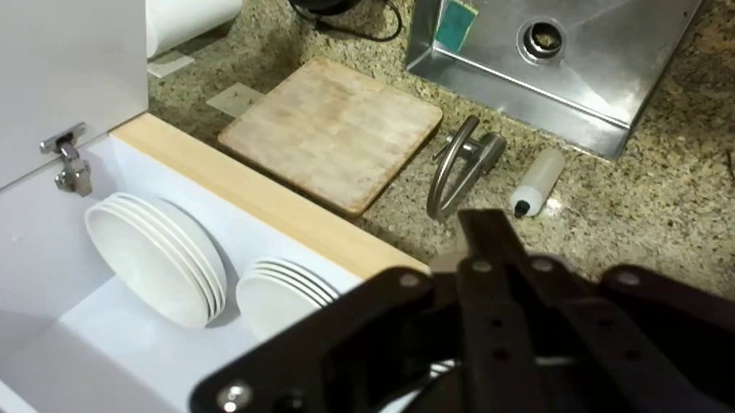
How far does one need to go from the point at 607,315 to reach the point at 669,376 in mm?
20

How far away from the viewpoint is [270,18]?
4.435ft

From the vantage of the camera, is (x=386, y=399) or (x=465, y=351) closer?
(x=465, y=351)

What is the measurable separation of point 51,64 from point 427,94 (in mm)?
797

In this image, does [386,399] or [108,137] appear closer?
[386,399]

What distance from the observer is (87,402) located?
770 mm

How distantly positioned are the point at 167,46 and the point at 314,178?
1.866 ft

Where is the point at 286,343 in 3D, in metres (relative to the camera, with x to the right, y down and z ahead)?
(-0.015, 0.026, 0.100)

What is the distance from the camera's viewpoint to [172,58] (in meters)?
1.371

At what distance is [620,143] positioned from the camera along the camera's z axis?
1066 mm

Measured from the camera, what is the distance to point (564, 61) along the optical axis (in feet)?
3.735

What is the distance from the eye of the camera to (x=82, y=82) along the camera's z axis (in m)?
0.639

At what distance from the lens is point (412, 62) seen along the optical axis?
4.034 feet

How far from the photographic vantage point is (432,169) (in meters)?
1.159

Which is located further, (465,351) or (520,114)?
(520,114)

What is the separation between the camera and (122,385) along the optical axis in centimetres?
78.7

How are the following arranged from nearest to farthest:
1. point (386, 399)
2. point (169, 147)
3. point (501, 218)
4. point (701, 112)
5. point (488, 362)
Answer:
point (488, 362), point (386, 399), point (501, 218), point (169, 147), point (701, 112)

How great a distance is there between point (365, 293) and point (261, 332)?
0.688 m

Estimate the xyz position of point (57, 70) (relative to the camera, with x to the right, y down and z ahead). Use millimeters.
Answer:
(-348, -153, 602)

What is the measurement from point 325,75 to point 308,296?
75.4 centimetres

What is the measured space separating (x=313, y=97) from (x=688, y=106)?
767 mm

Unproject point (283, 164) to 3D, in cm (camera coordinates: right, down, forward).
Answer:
(-17.0, -8.7, 107.0)

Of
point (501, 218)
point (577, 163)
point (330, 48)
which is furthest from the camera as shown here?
point (330, 48)
